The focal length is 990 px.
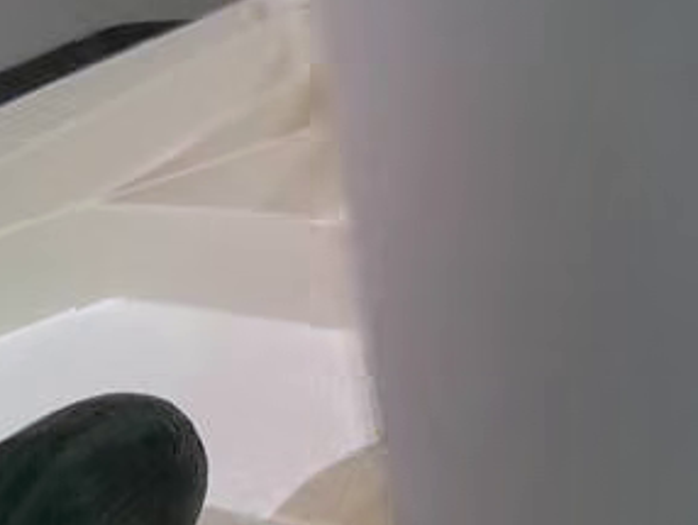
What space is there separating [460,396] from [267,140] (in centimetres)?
30.3

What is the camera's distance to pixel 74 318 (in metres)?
0.31

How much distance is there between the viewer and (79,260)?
313 millimetres

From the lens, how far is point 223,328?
11.36 inches

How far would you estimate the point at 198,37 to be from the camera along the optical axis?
0.49m

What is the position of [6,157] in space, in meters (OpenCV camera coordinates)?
(-0.122, -0.037, 0.361)

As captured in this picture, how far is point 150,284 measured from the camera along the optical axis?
31.0 cm

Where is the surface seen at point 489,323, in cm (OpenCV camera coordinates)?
(0.8, 0.4, 5.6)

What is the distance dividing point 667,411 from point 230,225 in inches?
10.02

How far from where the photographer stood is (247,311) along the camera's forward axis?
0.29m

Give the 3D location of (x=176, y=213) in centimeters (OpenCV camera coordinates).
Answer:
(-5.3, -1.5, 31.0)

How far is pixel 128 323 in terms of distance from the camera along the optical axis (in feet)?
0.98

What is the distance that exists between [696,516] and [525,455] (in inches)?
0.41

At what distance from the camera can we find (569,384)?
5.5 centimetres

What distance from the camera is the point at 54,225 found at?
1.030 feet
